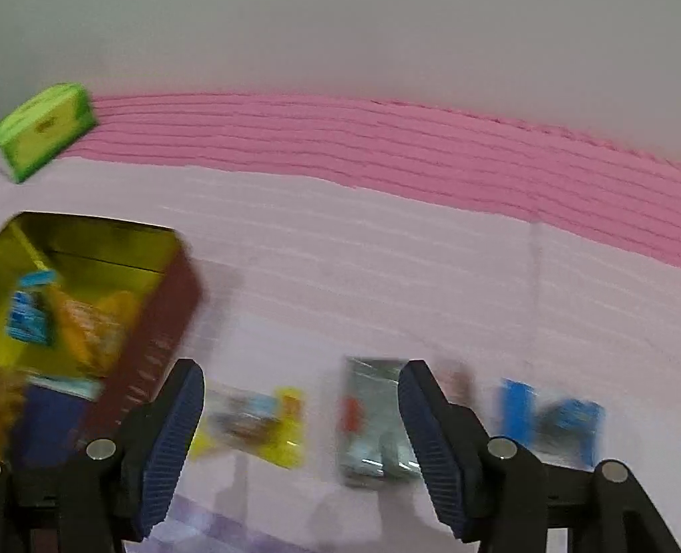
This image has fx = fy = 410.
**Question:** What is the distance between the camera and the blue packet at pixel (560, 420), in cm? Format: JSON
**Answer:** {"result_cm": 18.4}

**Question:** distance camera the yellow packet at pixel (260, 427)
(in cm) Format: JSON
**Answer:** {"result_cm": 19.8}

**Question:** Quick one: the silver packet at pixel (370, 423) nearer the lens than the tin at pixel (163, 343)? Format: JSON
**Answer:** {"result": true}

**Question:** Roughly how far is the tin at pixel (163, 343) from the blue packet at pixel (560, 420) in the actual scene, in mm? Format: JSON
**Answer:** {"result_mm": 215}

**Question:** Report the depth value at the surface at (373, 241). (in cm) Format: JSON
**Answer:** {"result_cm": 27.3}

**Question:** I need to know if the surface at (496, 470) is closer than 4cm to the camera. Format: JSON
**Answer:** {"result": false}

